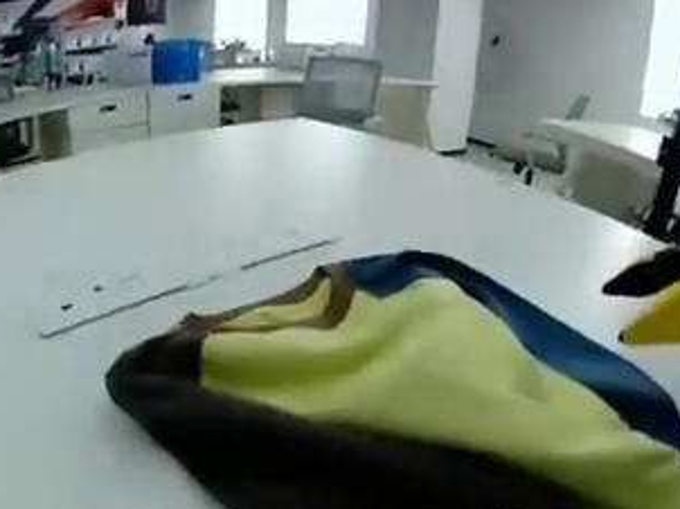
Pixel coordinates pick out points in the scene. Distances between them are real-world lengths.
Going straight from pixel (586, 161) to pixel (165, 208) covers 2.214 metres.
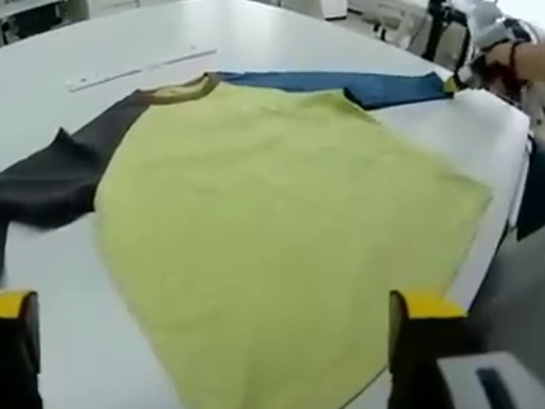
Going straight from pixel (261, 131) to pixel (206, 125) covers 0.067 metres.
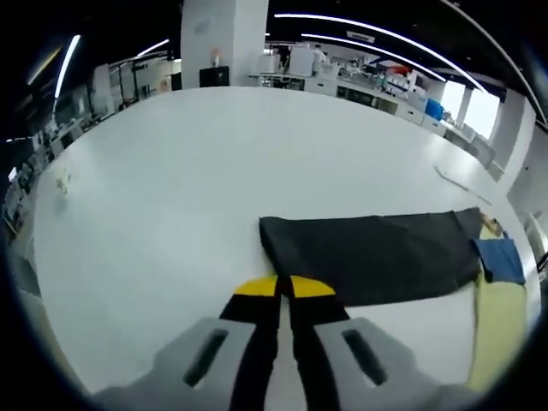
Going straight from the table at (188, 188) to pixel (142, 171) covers 0.126 metres.
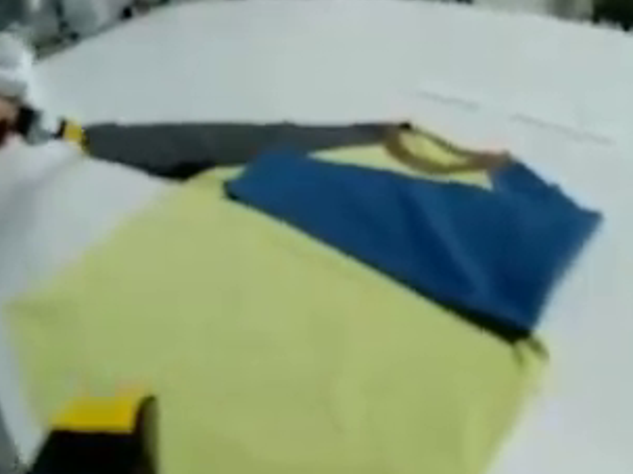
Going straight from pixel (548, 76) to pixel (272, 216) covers 0.476 metres.
